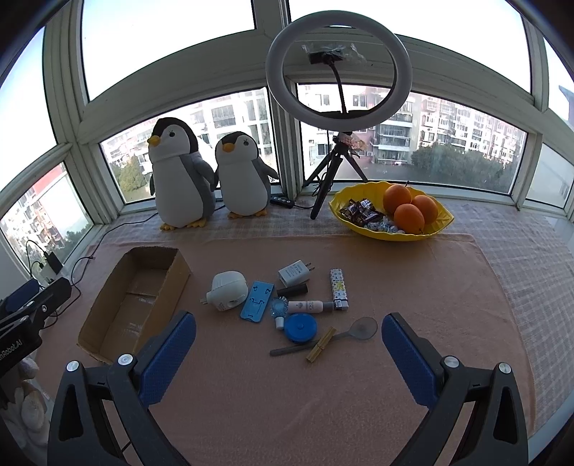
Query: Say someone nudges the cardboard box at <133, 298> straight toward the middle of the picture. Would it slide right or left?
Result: right
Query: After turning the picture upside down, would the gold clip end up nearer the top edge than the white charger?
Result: yes
